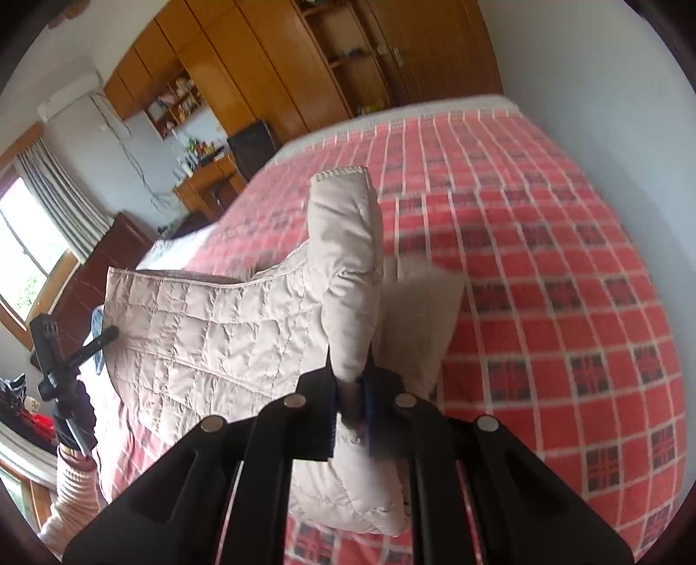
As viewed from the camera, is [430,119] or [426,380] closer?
[426,380]

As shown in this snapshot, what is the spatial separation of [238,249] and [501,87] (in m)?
2.569

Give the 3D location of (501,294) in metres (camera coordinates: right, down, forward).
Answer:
(0.181, 0.011, 0.277)

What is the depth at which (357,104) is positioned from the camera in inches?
71.78

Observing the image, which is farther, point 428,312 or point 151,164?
point 151,164

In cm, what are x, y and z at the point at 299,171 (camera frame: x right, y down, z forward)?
(-14.8, -34.8, 75.4)

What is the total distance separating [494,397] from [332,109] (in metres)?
2.083

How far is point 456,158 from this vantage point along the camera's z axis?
0.478m

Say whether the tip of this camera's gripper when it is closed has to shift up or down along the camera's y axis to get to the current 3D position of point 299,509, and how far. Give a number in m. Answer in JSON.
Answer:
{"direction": "down", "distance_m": 0.155}

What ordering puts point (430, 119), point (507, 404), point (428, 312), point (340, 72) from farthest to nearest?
1. point (340, 72)
2. point (430, 119)
3. point (428, 312)
4. point (507, 404)

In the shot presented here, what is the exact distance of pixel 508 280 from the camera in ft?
0.932

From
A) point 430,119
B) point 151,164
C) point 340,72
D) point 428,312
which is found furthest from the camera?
point 151,164

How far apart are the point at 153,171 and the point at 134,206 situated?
0.506m

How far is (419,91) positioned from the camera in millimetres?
1854

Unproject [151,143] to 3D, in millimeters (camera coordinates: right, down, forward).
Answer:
(-2345, -1690, 2203)

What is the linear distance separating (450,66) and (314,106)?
126.3cm

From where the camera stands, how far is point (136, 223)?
7.122ft

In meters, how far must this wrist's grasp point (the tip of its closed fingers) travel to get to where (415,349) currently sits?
0.145

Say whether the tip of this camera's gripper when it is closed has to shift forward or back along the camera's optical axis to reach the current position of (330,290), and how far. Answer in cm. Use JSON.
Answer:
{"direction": "back", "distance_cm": 2.6}

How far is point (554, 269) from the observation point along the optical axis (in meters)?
0.263

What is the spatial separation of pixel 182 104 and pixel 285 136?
1549mm

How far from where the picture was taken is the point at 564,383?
0.607ft

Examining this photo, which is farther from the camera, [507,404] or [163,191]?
[163,191]

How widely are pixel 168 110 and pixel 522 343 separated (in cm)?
360.7

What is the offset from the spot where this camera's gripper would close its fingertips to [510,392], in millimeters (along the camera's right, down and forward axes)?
(156, 68, 79)

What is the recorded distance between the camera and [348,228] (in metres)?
0.108

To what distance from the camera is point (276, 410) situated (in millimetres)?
73
